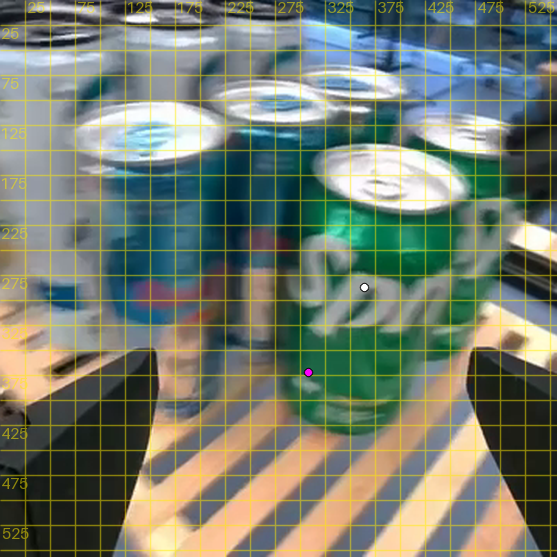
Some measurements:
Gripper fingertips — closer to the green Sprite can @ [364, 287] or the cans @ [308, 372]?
green Sprite can

